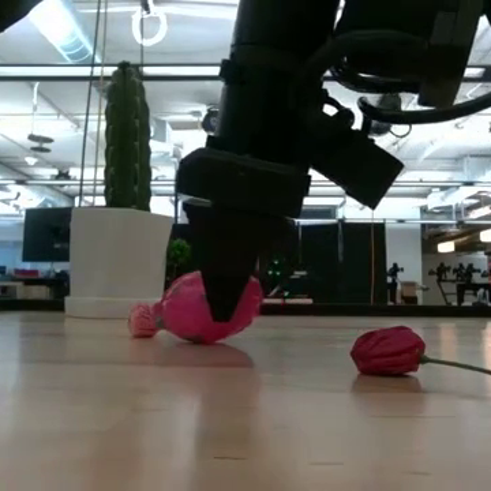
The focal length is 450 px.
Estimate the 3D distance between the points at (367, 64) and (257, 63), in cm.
5.9
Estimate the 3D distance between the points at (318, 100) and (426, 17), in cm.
6.6
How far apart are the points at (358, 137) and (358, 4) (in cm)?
6.5
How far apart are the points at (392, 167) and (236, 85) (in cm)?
9.8
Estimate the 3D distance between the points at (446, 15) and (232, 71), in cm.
10.9
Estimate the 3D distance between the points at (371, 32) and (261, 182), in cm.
10.6
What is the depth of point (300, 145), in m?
0.244
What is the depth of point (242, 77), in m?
0.244
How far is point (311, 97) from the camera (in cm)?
24.6
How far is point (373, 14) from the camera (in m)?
0.219
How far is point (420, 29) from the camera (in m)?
0.214
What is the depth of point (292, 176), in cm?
18.4
